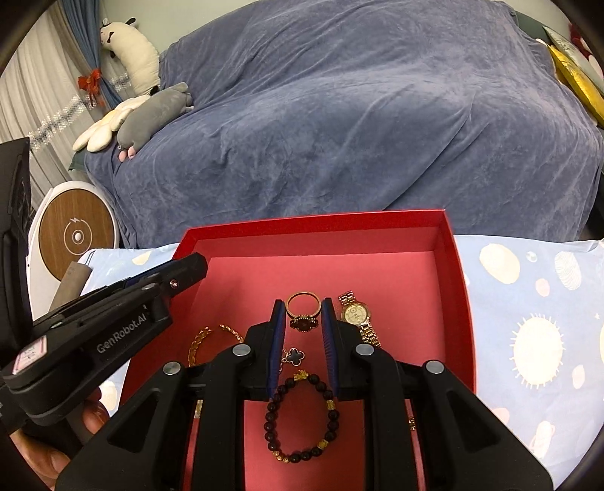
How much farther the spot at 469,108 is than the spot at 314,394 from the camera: 25 centimeters.
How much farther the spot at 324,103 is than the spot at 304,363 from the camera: 35 centimeters.
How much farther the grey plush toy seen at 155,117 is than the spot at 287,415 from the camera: 64 centimeters.
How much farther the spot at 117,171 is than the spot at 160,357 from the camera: 63 centimeters.
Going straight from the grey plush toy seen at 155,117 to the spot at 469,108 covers 117 centimeters.
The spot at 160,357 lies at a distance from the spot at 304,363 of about 13 centimeters.
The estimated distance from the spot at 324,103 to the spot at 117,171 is 97 centimeters.
